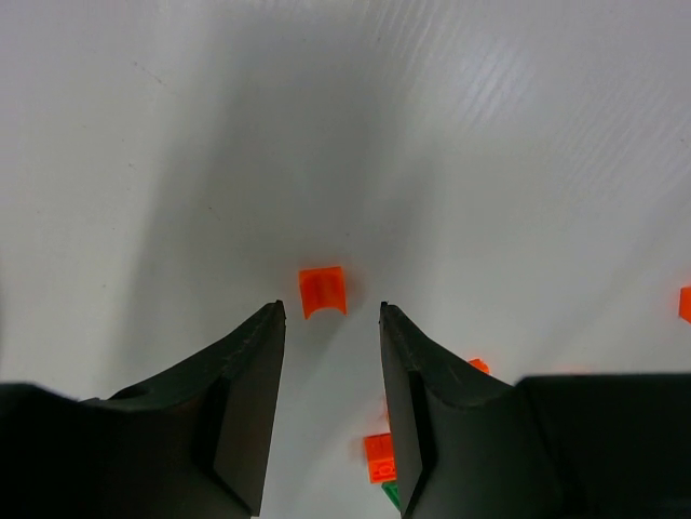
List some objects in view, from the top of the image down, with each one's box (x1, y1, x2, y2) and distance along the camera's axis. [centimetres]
orange block: [299, 266, 348, 319], 15.8 cm
orange block: [364, 434, 396, 483], 19.7 cm

